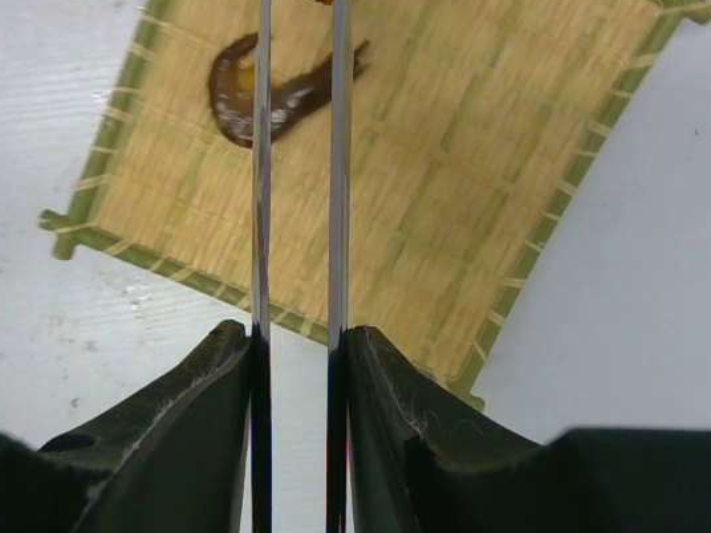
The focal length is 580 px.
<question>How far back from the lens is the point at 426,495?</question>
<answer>1.8 inches</answer>
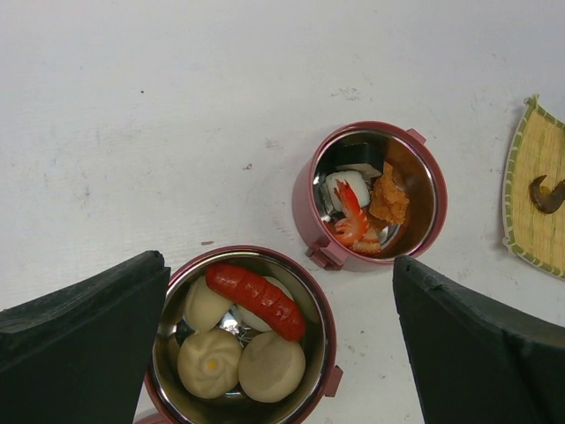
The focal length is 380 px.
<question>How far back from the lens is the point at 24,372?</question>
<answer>2.8 inches</answer>
